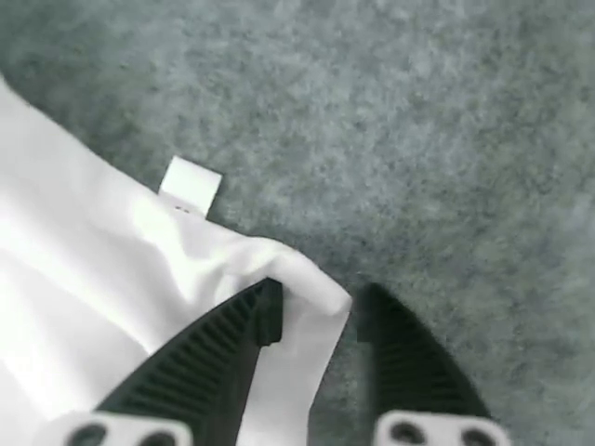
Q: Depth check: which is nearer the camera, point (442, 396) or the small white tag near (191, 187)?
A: point (442, 396)
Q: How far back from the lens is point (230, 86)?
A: 0.111 meters
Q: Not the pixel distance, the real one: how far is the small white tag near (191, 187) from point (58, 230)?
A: 0.034 meters
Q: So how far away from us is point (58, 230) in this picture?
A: 0.107 meters
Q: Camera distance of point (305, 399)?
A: 0.123 meters
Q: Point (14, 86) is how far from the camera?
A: 0.105 meters
